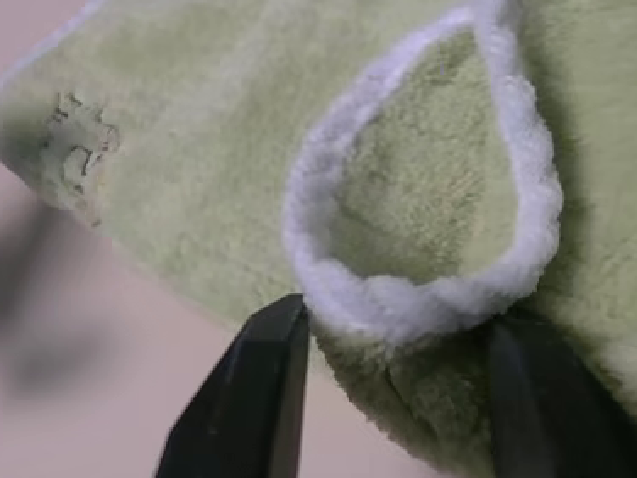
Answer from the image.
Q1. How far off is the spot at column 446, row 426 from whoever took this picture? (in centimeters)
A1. Its depth is about 11.6 cm.

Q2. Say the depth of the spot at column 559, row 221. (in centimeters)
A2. 12.6 cm from the camera.

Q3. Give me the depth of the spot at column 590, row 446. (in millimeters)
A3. Estimated at 79 mm.

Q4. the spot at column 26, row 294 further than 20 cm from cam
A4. yes

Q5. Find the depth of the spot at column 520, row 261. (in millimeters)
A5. That's 118 mm.

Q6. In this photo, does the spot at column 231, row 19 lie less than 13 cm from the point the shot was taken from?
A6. no

